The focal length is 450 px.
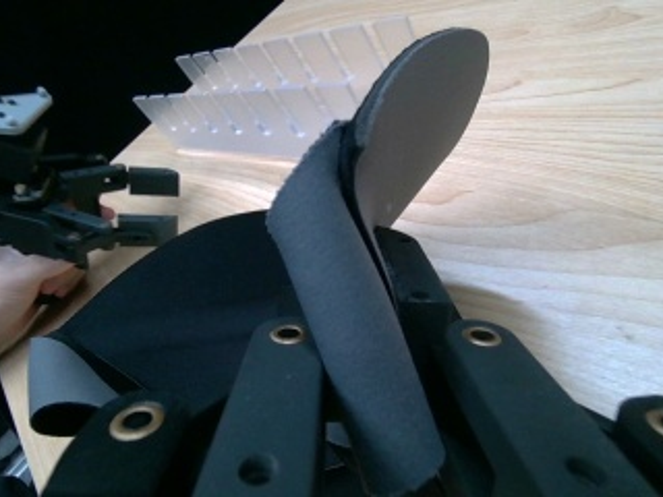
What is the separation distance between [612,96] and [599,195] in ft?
0.241

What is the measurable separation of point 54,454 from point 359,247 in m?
0.283

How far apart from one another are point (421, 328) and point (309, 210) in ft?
0.097

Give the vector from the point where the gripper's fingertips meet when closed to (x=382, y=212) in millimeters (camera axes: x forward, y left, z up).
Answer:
(12, -7, 16)

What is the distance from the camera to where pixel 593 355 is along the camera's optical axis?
169 millimetres

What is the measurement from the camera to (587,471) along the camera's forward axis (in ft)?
0.166

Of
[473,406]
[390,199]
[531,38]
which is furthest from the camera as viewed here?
[531,38]

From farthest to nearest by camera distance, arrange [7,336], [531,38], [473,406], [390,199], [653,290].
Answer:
[7,336]
[531,38]
[653,290]
[390,199]
[473,406]

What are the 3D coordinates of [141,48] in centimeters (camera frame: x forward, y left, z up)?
(85.0, 36.3, 38.3)

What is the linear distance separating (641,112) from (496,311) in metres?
0.131

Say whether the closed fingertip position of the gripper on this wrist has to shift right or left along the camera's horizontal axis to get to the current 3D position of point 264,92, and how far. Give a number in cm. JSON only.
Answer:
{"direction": "left", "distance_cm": 5.2}

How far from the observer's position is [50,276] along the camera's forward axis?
355mm

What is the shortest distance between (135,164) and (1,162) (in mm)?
242

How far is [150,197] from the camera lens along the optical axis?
1.431ft

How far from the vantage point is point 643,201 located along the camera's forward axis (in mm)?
197

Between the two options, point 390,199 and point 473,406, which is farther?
point 390,199

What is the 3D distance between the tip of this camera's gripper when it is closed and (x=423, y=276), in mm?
25

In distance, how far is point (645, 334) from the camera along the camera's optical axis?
0.166 meters

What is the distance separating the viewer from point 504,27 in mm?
339

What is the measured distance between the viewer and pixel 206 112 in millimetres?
383

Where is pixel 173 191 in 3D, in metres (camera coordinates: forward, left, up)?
(0.393, 0.140, 0.050)

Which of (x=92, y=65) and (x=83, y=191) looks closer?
(x=83, y=191)

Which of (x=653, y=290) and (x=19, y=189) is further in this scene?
(x=19, y=189)

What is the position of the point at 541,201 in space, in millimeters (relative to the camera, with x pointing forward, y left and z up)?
(222, -103, 23)

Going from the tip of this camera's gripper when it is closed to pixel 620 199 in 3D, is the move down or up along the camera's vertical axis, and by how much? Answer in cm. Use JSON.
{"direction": "up", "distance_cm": 2.8}

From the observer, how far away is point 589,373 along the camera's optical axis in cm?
16.6

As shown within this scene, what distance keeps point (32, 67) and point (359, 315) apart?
3.031ft
